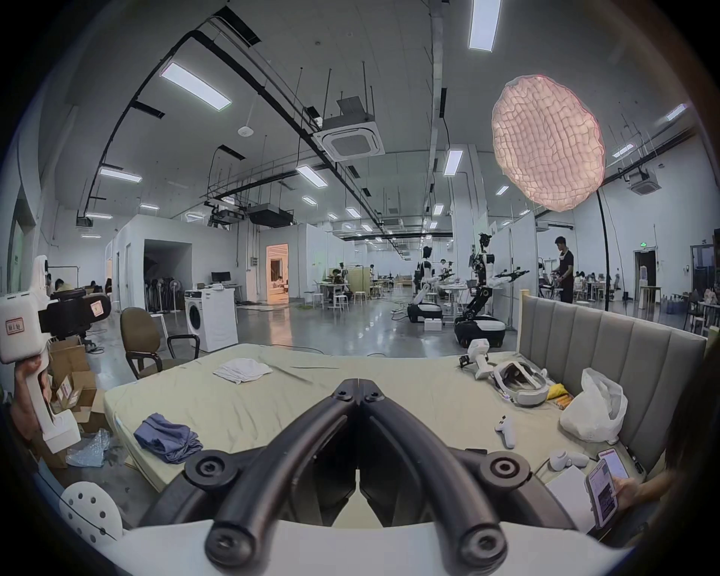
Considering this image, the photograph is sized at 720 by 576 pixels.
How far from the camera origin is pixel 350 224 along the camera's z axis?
26.226 feet

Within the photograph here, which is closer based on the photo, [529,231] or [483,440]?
[483,440]

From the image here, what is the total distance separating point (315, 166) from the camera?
15.350ft

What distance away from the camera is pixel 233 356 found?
118.2cm

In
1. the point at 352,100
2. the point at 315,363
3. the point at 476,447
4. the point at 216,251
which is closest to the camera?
the point at 476,447

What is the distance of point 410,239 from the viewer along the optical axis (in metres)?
7.647

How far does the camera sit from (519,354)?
1.011 metres

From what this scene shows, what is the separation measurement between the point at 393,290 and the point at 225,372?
677.9 centimetres

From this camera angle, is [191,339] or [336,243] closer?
[191,339]

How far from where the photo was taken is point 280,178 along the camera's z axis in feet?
16.262

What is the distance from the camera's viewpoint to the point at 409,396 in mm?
770

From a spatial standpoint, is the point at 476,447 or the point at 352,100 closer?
the point at 476,447

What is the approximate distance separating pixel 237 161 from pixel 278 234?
3157mm

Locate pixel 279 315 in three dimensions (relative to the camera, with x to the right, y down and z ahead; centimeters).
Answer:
(-213.8, 71.6, 535.9)

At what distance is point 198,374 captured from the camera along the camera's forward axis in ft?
2.804

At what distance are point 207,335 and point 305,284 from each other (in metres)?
5.123

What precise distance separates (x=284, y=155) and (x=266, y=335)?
18.119 ft

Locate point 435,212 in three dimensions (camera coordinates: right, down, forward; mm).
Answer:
(2703, -2733, 7002)

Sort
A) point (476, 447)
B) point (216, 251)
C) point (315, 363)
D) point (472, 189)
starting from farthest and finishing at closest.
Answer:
point (216, 251) → point (472, 189) → point (315, 363) → point (476, 447)

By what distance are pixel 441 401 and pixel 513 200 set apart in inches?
352.40

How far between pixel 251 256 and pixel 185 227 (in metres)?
2.731

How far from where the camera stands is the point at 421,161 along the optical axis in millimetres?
6299

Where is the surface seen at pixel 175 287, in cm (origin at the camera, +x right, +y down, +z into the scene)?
(-606.7, -3.6, 528.2)
